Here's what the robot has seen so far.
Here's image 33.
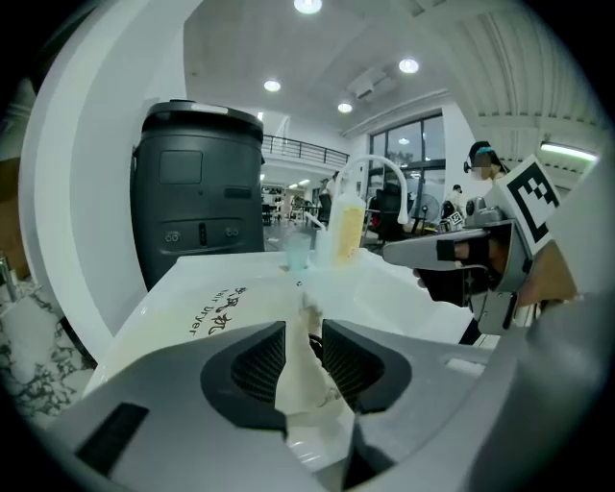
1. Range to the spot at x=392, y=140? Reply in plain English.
Measured from the camera, the spot at x=392, y=140 is 439 cm away.
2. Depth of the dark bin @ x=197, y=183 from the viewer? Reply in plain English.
The depth at the dark bin @ x=197, y=183 is 42 cm.
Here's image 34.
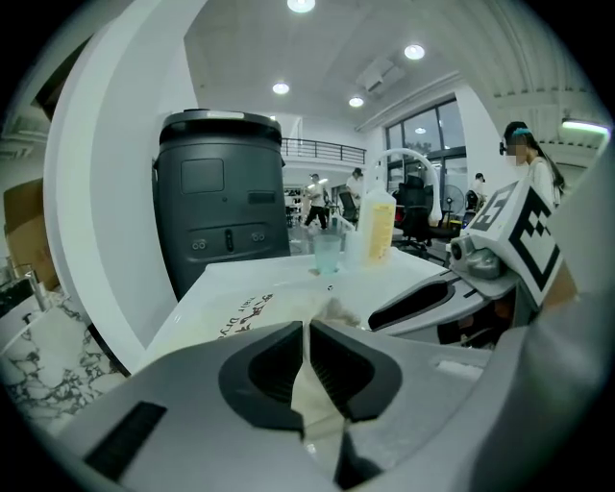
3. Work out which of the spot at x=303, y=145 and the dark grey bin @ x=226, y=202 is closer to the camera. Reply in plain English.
Of the two, the spot at x=303, y=145 and the dark grey bin @ x=226, y=202, the one nearest the camera is the dark grey bin @ x=226, y=202.
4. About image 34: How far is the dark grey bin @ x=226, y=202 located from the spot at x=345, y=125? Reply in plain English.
Measured point to point, the dark grey bin @ x=226, y=202 and the spot at x=345, y=125 are 687 cm apart.
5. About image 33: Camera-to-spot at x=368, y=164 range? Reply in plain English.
Seen from the camera, the spot at x=368, y=164 lies at a depth of 560 cm.
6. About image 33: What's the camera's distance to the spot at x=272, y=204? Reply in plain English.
The spot at x=272, y=204 is at a depth of 524 cm.
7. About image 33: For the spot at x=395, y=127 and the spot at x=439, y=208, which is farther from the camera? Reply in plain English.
As for the spot at x=395, y=127 and the spot at x=439, y=208, the farther away is the spot at x=395, y=127.
